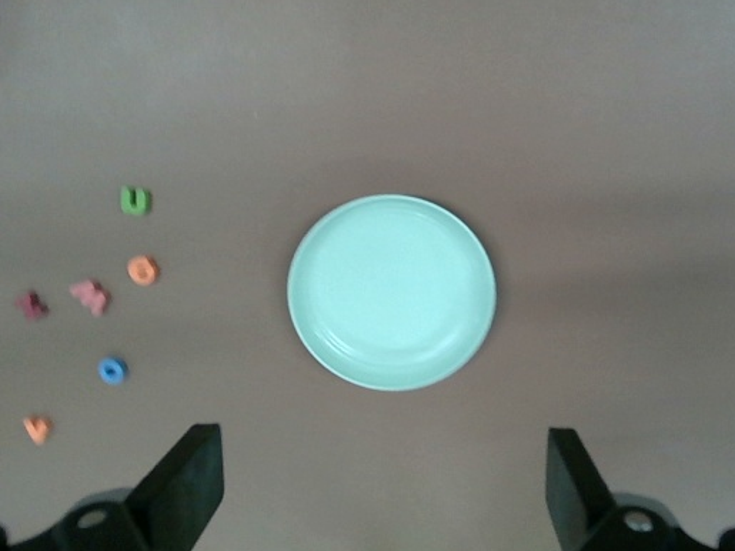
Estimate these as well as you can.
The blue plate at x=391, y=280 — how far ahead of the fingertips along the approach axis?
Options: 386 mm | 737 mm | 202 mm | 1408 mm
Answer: 386 mm
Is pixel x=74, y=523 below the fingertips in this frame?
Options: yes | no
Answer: yes
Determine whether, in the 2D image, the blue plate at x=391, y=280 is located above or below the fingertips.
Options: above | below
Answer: above
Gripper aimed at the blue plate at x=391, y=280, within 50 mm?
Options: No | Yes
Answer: Yes
